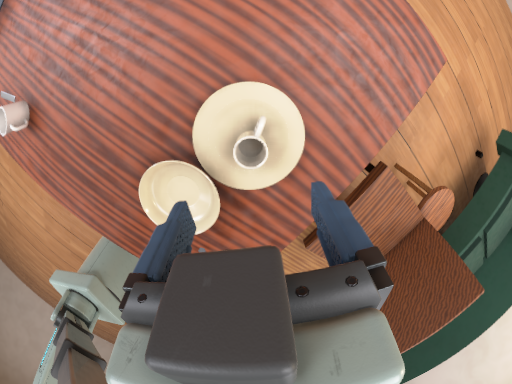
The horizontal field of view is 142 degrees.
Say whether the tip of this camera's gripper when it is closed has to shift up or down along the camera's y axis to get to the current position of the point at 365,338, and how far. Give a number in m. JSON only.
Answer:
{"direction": "down", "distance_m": 0.030}

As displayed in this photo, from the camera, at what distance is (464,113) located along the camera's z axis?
1006 millimetres

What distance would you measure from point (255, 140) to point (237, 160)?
0.063 m

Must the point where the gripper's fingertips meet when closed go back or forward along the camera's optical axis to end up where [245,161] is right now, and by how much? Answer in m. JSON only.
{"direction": "forward", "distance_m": 0.219}

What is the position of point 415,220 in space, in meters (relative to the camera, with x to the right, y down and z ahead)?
(0.820, 0.147, 0.836)

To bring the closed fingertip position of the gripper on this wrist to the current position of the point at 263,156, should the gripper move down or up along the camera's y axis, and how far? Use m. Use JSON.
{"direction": "up", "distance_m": 0.075}

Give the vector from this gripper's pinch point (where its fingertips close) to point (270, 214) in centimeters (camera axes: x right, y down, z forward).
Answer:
(3.9, 4.1, 32.4)

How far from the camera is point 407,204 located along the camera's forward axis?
785 millimetres

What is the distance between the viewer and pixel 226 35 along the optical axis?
0.295 meters

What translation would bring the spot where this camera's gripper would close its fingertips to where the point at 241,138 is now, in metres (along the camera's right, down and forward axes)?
(-0.019, -0.100, 0.176)

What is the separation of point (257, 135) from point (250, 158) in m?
0.067

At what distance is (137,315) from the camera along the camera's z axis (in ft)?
0.191

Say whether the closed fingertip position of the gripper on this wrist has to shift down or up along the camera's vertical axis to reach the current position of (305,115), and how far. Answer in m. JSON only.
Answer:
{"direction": "up", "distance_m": 0.159}

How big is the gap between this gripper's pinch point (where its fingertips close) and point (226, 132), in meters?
0.262

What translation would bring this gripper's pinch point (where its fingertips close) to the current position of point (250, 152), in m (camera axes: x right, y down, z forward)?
(-0.006, -0.088, 0.239)

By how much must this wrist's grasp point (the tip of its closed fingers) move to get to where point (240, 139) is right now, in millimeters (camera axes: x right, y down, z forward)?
(-21, -98, 176)

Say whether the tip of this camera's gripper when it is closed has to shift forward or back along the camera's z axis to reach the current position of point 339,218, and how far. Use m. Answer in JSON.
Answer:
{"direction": "back", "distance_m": 0.051}

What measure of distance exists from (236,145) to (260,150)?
0.070 m

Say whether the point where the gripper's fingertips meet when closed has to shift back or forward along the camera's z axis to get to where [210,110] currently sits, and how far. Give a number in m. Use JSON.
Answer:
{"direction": "forward", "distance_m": 0.200}

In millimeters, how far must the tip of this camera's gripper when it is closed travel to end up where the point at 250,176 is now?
271
